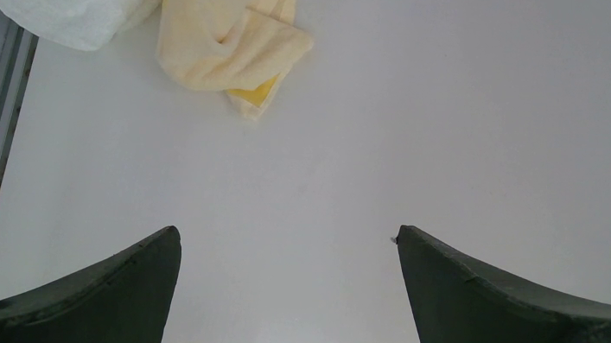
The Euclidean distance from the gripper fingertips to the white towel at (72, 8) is 377 mm.
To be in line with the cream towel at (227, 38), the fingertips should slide 59 mm to the left.
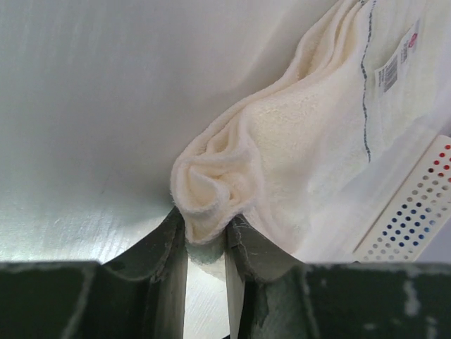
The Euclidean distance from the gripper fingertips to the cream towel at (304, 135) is 65 mm.
